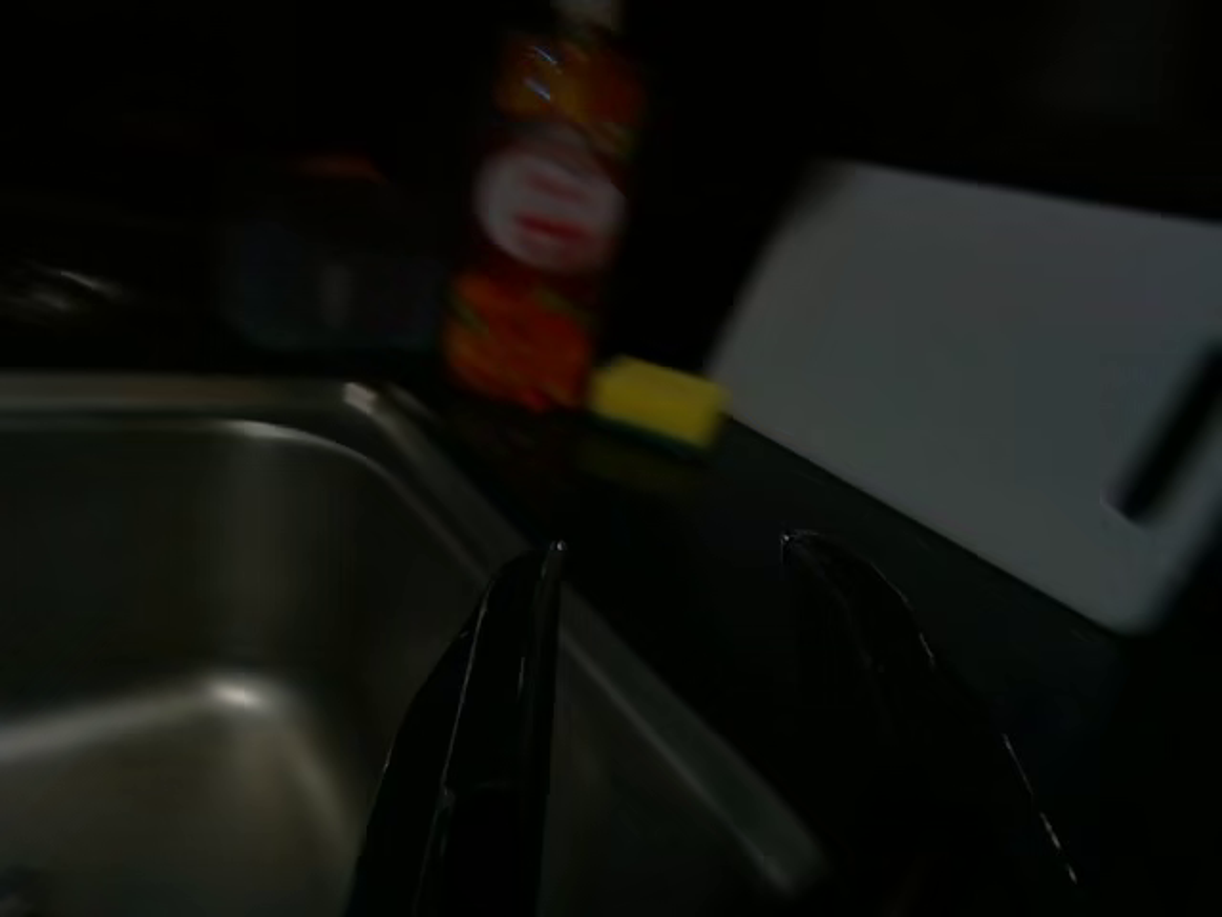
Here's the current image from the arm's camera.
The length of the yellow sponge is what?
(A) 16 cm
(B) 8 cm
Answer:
B
